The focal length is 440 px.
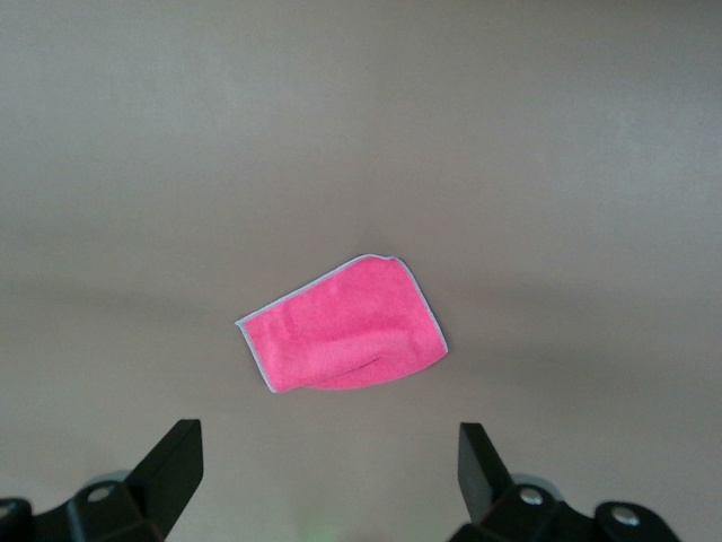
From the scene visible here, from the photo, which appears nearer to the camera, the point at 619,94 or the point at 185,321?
the point at 619,94

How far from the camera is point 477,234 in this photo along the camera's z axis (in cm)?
54.4

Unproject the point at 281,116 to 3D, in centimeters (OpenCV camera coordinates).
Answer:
(-9.9, -18.7, 52.3)

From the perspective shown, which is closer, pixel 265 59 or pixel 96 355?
pixel 265 59

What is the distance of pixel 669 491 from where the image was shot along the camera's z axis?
605mm

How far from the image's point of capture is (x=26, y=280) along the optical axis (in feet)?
1.906

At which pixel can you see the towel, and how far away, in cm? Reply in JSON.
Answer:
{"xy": [345, 328], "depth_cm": 57.6}

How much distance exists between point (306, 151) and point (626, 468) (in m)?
0.608

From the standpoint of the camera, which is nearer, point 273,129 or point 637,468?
point 273,129

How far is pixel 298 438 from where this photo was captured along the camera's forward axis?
24.27 inches

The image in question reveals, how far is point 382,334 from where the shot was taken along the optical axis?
1.882ft

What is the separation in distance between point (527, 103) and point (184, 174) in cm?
42.4

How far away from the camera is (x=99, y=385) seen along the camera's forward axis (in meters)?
0.610

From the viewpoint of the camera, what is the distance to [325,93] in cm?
51.5

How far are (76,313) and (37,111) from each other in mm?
260

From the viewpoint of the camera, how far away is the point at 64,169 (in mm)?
547

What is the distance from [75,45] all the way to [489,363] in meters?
0.645

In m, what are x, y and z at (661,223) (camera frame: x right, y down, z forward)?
(0.365, -0.061, 0.531)
